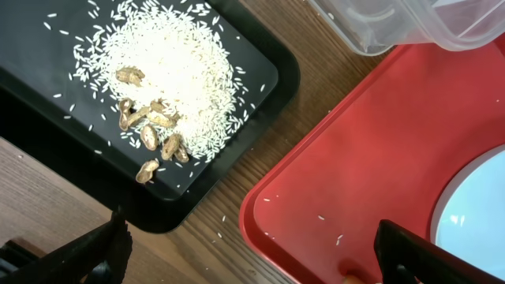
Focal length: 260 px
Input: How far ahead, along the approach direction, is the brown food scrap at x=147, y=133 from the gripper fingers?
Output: Still 5in.
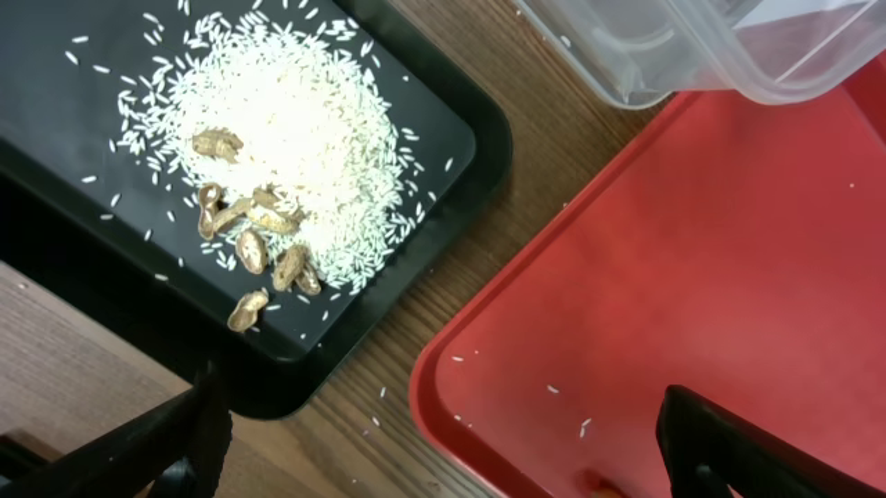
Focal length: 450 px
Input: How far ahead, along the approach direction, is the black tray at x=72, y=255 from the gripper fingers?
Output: Still 5in.
